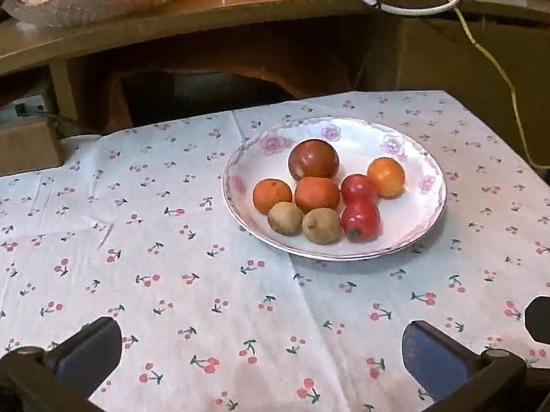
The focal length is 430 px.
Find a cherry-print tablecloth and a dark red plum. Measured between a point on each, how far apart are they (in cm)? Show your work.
Cherry-print tablecloth: pixel (154, 273), depth ≈ 32.4 cm
Dark red plum: pixel (313, 160), depth ≈ 35.5 cm
Offset across the image ≈ 15.5 cm
Depth offset = 35.5 − 32.4 = 3.1 cm
Total distance = √(offset across the image² + depth offset²) = √(15.5² + 3.1²) = 15.8 cm
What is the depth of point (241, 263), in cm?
32.8
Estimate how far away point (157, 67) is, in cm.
50.8
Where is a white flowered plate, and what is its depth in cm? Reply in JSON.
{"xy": [423, 200], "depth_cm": 33.7}
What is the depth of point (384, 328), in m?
0.275
